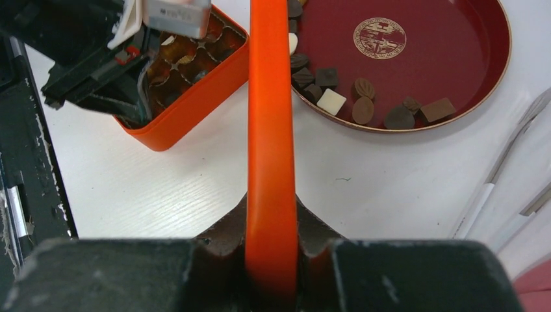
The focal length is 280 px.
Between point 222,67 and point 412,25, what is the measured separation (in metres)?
0.270

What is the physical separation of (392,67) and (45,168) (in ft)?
1.546

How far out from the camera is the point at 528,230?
11.56 inches

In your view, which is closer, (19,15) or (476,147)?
(19,15)

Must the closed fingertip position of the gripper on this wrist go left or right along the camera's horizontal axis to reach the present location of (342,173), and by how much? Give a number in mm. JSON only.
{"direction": "right", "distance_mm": 82}

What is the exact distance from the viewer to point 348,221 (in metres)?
0.312

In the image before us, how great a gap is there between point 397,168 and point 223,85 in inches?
9.12

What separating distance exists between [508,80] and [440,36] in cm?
10.0

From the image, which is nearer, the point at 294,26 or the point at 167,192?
the point at 167,192

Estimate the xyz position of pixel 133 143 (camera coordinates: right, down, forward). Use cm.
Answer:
(-18.3, -1.7, 36.4)

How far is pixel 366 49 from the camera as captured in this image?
0.377 m

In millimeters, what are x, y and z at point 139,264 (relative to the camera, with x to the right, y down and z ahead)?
(-16, 13, 32)

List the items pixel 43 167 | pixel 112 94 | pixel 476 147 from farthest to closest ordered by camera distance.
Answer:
1. pixel 43 167
2. pixel 476 147
3. pixel 112 94

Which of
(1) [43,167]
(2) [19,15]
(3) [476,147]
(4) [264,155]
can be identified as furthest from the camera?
(1) [43,167]

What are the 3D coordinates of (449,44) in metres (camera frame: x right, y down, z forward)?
(0.234, -0.150, 0.370)

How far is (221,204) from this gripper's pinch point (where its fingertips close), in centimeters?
19.3

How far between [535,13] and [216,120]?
1.489ft

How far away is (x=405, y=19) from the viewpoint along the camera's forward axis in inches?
15.31

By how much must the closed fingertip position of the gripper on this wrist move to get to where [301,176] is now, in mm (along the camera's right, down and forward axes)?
(34, 6, 183)

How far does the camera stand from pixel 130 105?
27.6 centimetres

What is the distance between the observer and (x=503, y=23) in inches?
13.76

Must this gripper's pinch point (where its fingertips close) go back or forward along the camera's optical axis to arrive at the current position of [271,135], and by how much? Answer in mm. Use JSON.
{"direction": "back", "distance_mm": 77}

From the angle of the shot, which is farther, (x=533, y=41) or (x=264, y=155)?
(x=533, y=41)

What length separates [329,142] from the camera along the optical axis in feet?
1.127

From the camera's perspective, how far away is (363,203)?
0.316 meters

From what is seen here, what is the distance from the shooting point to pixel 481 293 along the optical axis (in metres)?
0.031

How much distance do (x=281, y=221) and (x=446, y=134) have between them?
34.0cm
